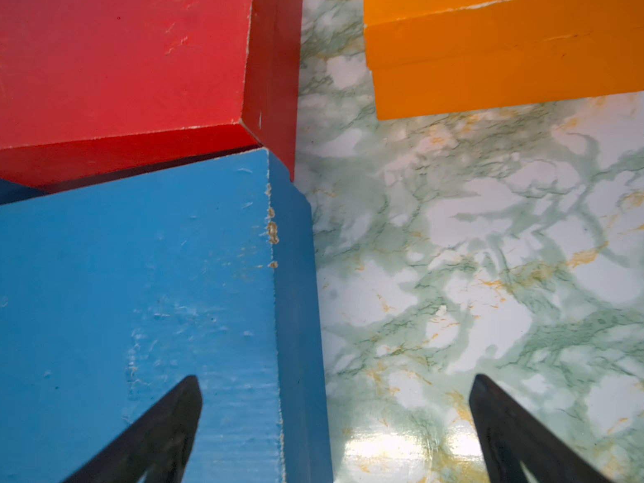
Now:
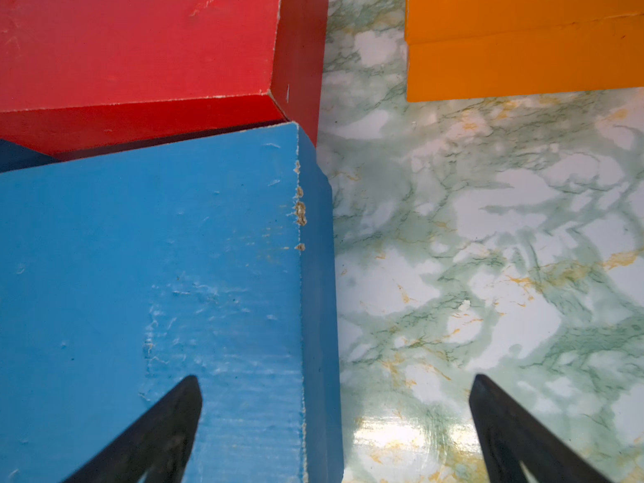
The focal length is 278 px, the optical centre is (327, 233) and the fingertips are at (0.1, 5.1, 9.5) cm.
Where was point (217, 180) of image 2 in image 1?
[193, 206]
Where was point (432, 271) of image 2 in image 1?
[409, 280]
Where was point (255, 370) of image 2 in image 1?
[234, 386]
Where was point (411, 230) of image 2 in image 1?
[388, 241]
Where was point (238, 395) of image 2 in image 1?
[218, 411]
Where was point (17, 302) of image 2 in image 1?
[1, 335]
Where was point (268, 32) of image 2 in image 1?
[238, 66]
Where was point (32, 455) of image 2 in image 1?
out of view
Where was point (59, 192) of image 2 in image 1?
[42, 225]
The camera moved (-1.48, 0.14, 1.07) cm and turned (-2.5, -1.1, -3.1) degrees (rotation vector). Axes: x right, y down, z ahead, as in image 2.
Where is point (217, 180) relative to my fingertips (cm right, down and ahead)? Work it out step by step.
Same point in image 1: (193, 206)
Lens distortion: small
Corrected for the turn = (193, 206) rotated by (2.5, 1.1, 3.1) degrees = (201, 187)
Shift in x = 201 - 217 = -16 px
Pixels from centre = 201 - 327 = -126 px
Depth = (focal length × move right - pixels from centre × move ahead) / shift = (278 × (-1.48) - (-126) × 1.07) / (-16) = (-411.44 - (-134.82)) / (-16) = -276.62 / (-16) = 17.3 cm
Right of the camera ≈ -6.8 cm
Down from the camera ≈ -3.1 cm
From the fingertips = (right, down, depth) - fingertips = (-6.8, -3.1, 17.3) - (0.1, 5.1, 9.5) = (-6.9, -8.2, 7.8) cm
Would the fingertips close on that exact spot? no
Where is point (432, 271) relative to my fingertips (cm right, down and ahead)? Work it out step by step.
Same point in image 1: (409, 280)
Lens distortion: small
Corrected for the turn = (409, 280) rotated by (2.5, 1.1, 3.1) degrees = (412, 272)
Shift in x = 412 - 432 = -20 px
Pixels from centre = 412 - 327 = 85 px
Depth = (focal length × move right - pixels from centre × move ahead) / shift = (278 × (-1.48) - 85 × 1.07) / (-20) = (-411.44 - 90.95) / (-20) = -502.39 / (-20) = 25.1 cm
Right of the camera ≈ 9.5 cm
Down from the camera ≈ 3.2 cm
From the fingertips = (right, down, depth) - fingertips = (9.5, 3.2, 25.1) - (0.1, 5.1, 9.5) = (9.4, -1.9, 15.6) cm
Would the fingertips close on that exact spot? no
